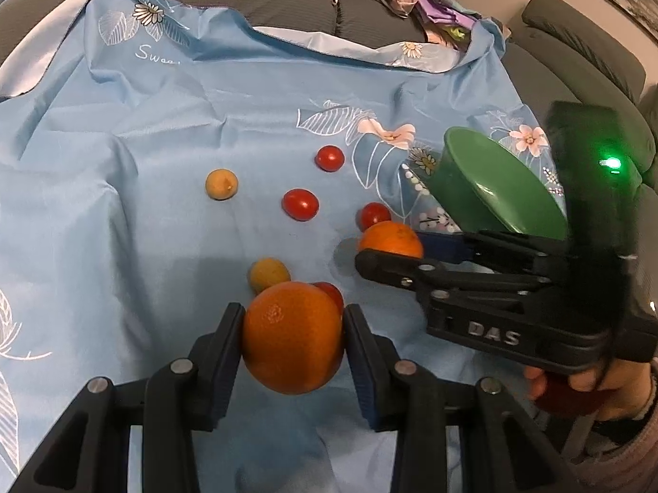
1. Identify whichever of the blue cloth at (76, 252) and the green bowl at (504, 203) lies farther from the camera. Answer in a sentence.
Of the blue cloth at (76, 252) and the green bowl at (504, 203), the one with the larger depth is the green bowl.
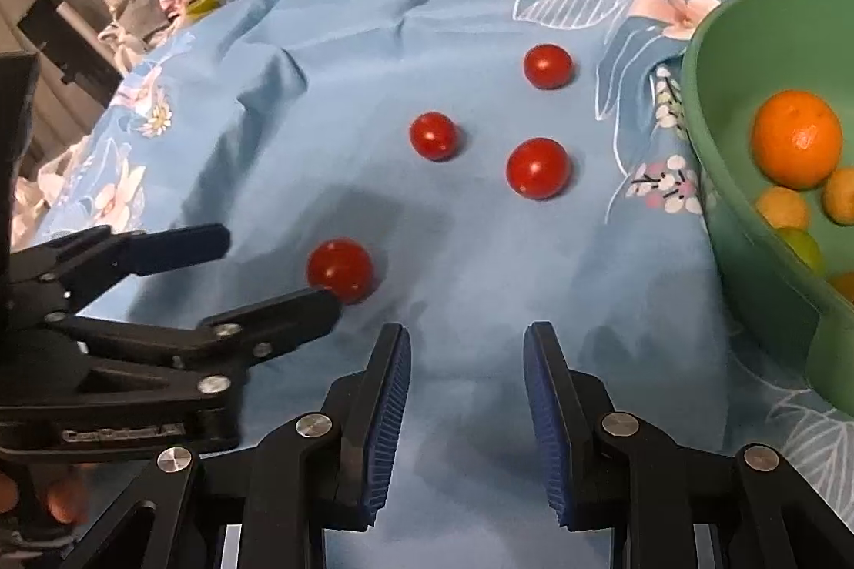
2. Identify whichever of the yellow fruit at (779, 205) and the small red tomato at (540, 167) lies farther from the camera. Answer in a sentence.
Of the yellow fruit at (779, 205) and the small red tomato at (540, 167), the one with the larger depth is the small red tomato.
